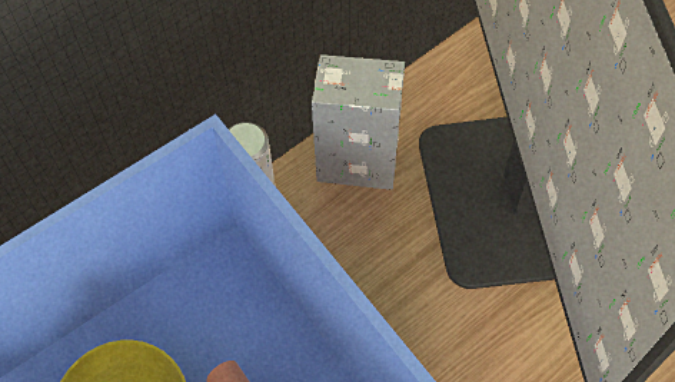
Tell me: the box seen at [356, 120] or pixel [631, 312], which is nearer the camera?
[A] pixel [631, 312]
[B] the box seen at [356, 120]
Answer: A
Tell me: pixel [484, 219] or pixel [105, 201], which is nearer the camera?
[A] pixel [484, 219]
[B] pixel [105, 201]
Answer: B
Tell me: pixel [295, 348] or pixel [642, 83], which is nearer the camera?
[A] pixel [642, 83]
[B] pixel [295, 348]
Answer: A
Kindly provide the distance between the box seen at [356, 120] and pixel [105, 201].
[A] 6.4 inches
[B] 11.3 inches
Answer: B
How far away from the viewer does pixel [163, 165] sit?
[A] 21.6 inches
[B] 13.8 inches
[C] 52.8 inches
[D] 33.8 inches
Answer: D
